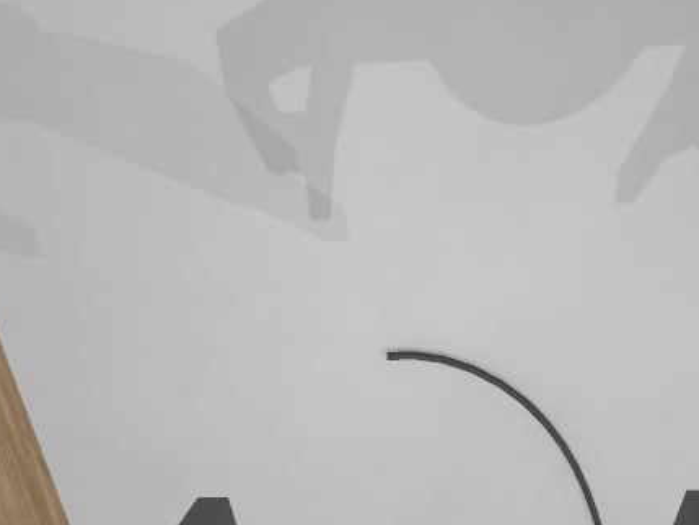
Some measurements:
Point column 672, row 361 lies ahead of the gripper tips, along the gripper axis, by 10.9 cm.
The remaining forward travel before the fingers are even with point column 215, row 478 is 9.9 cm.
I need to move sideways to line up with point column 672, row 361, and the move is 13.1 cm to the right.
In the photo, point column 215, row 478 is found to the left of the gripper.
